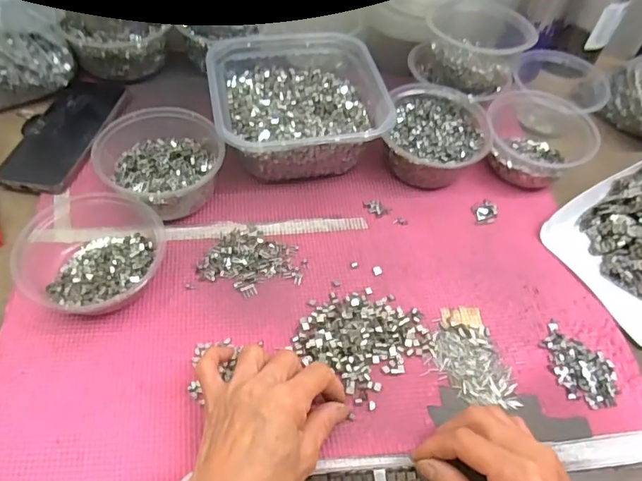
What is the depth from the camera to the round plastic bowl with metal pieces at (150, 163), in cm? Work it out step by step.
Edge pixels: (90, 158), (224, 158)
Actual size across the line of sight: about 13.0 cm
Apparent size = 224 - 90 = 134 px
Focal length: about 490 px
Depth = focal length * actual size / apparent size = 490 * 13.0 / 134 = 47.5 cm
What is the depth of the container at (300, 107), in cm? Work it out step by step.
Edge pixels: (211, 107), (394, 107)
Actual size across the line of sight: about 19.9 cm
Apparent size = 394 - 211 = 183 px
Depth = focal length * actual size / apparent size = 490 * 19.9 / 183 = 53.3 cm
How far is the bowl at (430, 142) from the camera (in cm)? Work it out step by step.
Edge pixels: (382, 137), (492, 137)
Actual size across the line of sight: about 11.7 cm
Apparent size = 492 - 382 = 110 px
Depth = focal length * actual size / apparent size = 490 * 11.7 / 110 = 52.1 cm
